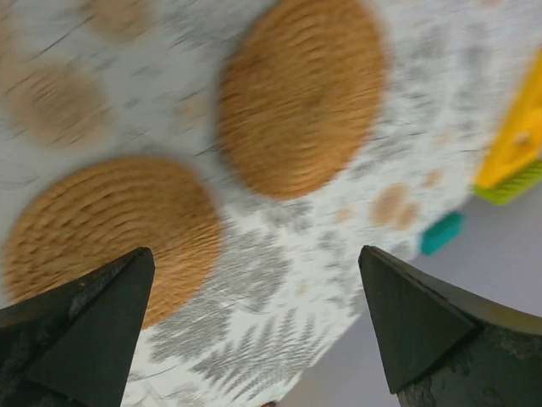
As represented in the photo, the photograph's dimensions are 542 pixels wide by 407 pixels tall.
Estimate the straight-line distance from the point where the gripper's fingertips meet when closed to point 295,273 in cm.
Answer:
12.1

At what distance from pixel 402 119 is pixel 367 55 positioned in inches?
2.81

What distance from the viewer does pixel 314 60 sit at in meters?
0.174

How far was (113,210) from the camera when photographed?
0.496ft

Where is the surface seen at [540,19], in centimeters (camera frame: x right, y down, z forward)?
(20.9, -14.3, 29.1)

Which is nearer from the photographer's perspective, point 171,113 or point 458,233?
point 171,113

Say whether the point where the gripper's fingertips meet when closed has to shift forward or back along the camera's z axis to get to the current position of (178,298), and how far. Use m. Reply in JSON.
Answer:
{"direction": "forward", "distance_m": 0.051}

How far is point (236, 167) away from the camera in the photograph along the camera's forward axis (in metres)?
0.180

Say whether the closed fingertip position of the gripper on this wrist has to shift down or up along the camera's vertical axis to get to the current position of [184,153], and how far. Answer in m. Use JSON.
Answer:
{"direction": "up", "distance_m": 0.042}

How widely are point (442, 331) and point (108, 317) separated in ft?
0.289

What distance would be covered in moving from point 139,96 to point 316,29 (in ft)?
0.278

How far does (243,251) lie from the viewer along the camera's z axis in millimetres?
219

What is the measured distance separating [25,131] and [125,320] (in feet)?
0.240

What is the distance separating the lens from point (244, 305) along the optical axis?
246 mm

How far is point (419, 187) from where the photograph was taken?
0.311 metres

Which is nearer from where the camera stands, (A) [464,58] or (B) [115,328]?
(B) [115,328]

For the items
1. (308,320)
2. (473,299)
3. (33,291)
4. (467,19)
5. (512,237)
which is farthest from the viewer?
(512,237)

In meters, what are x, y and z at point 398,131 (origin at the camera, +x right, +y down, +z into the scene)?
(0.087, -0.049, 0.253)

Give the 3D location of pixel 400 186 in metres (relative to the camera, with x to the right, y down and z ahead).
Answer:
(0.102, -0.014, 0.291)

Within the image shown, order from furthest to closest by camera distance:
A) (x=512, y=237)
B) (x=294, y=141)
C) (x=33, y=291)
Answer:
(x=512, y=237)
(x=294, y=141)
(x=33, y=291)

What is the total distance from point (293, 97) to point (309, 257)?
126 millimetres

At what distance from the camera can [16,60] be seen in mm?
111

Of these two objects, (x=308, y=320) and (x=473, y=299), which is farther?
(x=308, y=320)

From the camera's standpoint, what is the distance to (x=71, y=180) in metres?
0.138

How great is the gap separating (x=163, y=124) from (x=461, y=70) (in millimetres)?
218

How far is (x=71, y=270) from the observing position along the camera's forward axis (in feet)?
0.503

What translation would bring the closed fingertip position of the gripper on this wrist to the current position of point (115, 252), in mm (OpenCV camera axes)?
(-63, 2, 11)
